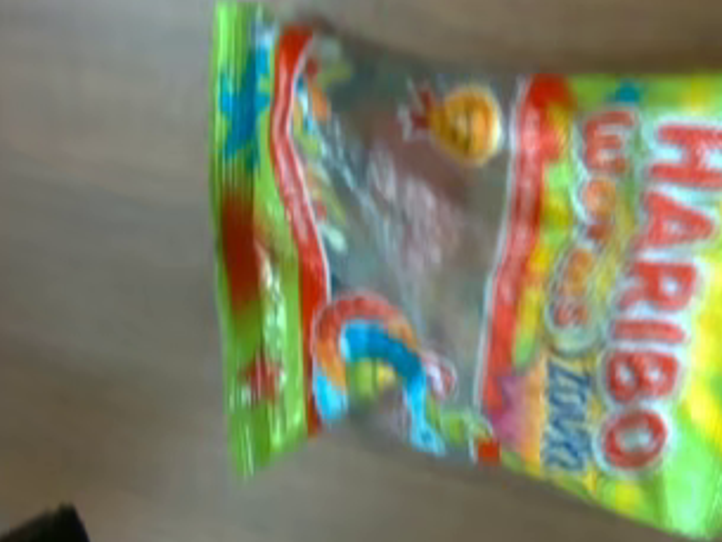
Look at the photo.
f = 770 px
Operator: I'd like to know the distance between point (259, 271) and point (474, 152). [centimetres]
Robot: Just about 8.6 cm.
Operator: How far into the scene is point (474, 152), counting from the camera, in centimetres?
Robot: Close to 23.8 cm.
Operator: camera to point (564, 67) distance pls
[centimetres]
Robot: Roughly 22.8 cm from the viewpoint.
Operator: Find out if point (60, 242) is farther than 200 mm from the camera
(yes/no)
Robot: yes
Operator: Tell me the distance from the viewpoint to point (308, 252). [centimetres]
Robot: It's roughly 26.2 cm from the lens.
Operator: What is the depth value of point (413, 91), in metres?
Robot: Looks like 0.246 m.
